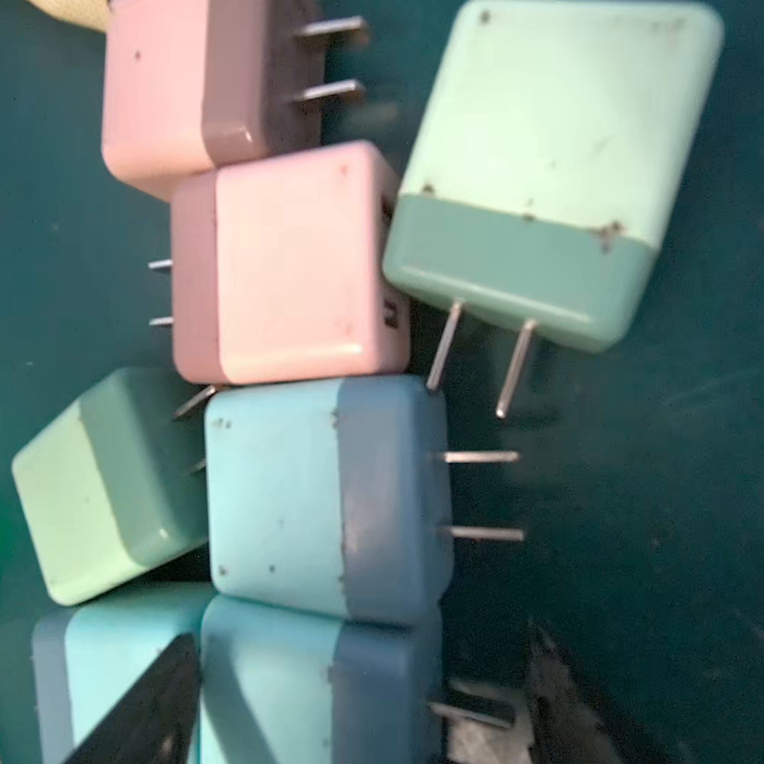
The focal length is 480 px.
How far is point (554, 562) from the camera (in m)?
0.096
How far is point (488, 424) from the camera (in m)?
0.100
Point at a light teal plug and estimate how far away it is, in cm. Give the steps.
Location: (542, 178)
Opposite edges: (412, 153), (665, 230)
Apparent size = sqrt((665 - 412)^2 + (230 - 153)^2) = 264 px
True size: about 4.0 cm
Distance = focal length * true size / apparent size = 480 * 4.0 / 264 = 7.3 cm
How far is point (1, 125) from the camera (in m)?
0.161
